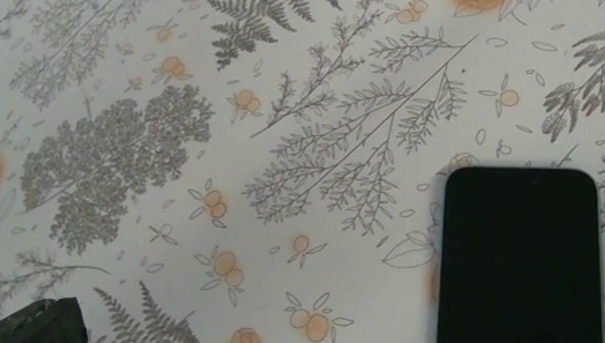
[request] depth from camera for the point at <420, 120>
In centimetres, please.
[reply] 30.6 centimetres from the camera.
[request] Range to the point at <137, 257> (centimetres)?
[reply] Depth: 33.5 centimetres.
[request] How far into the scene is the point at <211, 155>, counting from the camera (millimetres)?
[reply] Roughly 341 millimetres.
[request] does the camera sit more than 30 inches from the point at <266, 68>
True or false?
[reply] False
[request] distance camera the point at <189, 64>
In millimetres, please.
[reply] 366 millimetres from the camera.
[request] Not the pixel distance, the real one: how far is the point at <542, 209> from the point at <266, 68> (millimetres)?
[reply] Just about 174 millimetres.
